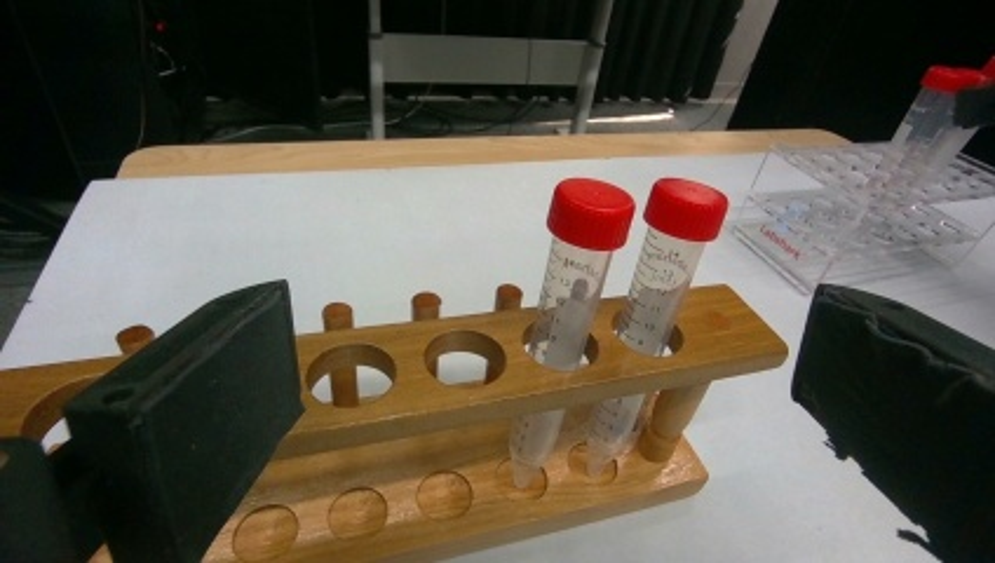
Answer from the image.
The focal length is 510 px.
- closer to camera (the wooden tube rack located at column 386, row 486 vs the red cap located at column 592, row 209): The red cap.
